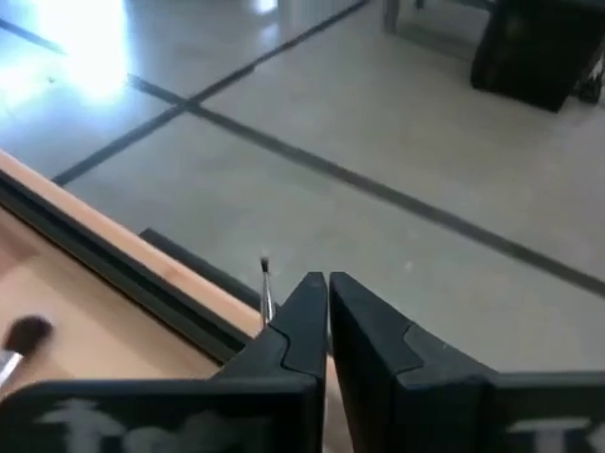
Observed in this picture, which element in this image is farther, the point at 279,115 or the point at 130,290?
the point at 279,115

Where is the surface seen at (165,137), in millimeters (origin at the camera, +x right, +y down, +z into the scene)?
(-590, -383, 1753)

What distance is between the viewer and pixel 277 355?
0.06 metres

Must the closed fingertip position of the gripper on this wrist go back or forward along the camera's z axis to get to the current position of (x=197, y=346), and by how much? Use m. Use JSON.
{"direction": "forward", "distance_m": 0.141}

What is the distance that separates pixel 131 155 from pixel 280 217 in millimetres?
696

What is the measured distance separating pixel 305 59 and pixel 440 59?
783 mm

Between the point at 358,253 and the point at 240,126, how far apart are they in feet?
2.77

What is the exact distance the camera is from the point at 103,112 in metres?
1.86

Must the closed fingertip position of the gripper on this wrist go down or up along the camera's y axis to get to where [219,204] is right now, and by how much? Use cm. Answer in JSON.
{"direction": "up", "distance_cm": 9.9}

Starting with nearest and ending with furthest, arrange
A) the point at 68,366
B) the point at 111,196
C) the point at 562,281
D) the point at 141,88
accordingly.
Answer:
1. the point at 68,366
2. the point at 562,281
3. the point at 111,196
4. the point at 141,88

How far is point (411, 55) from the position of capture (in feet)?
7.78

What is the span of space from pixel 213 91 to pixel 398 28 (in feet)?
4.48

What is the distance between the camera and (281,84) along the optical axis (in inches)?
82.29

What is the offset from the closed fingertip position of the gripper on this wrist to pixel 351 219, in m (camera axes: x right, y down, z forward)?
(0.166, -0.043, 1.381)

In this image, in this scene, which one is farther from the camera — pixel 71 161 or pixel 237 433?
pixel 71 161

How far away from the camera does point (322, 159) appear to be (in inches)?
67.23

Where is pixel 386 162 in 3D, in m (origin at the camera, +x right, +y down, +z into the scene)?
(0.348, -0.266, 1.717)

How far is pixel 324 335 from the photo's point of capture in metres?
0.07

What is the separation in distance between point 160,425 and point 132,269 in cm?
25.3

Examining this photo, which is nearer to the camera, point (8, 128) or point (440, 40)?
point (8, 128)

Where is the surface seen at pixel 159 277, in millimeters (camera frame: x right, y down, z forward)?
(-92, 33, 261)

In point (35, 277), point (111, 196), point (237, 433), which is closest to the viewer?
point (237, 433)

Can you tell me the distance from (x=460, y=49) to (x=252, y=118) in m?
1.43

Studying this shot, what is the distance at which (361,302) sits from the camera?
85 mm

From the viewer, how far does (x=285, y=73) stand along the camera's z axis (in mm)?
2172

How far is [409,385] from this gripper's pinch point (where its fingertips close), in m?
0.05

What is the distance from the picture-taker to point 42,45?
2.26 m
